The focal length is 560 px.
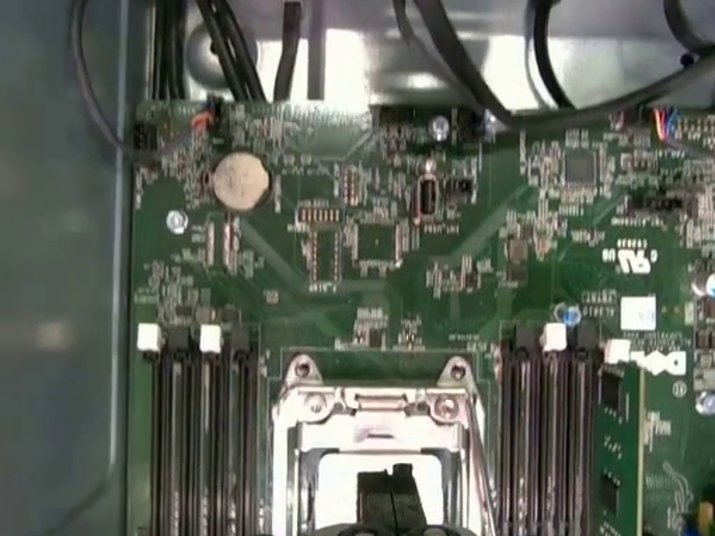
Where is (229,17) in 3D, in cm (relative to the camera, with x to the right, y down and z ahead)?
(-4.8, -9.5, 20.9)

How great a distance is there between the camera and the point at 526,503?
0.199 meters

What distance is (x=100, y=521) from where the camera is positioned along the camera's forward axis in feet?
0.600

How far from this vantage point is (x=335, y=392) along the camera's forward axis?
196 mm

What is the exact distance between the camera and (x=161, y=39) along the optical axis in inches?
8.51

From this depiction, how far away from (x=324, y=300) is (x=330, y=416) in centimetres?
4.0

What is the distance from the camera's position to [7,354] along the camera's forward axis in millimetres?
133

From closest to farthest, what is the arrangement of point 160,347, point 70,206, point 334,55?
point 70,206
point 160,347
point 334,55

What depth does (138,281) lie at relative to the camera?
0.200 meters

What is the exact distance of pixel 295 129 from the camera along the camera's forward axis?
20.2cm

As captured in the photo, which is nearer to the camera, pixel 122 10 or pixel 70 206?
pixel 70 206

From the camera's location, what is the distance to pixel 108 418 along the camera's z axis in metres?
0.190

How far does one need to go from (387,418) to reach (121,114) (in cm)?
14.1

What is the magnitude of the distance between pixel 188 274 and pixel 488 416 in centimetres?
11.9

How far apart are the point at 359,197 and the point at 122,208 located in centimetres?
8.4

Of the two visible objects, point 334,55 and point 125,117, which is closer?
point 125,117

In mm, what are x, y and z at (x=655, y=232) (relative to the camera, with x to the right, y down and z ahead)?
(110, -13, 204)

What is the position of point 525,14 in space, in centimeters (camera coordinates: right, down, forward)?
(6.6, -9.9, 21.7)

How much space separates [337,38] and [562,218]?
0.110 m

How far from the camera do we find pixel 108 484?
189mm

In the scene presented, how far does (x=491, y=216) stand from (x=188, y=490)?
146 mm

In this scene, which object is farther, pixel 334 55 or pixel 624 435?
pixel 334 55

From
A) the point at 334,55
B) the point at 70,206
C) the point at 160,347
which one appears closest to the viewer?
the point at 70,206
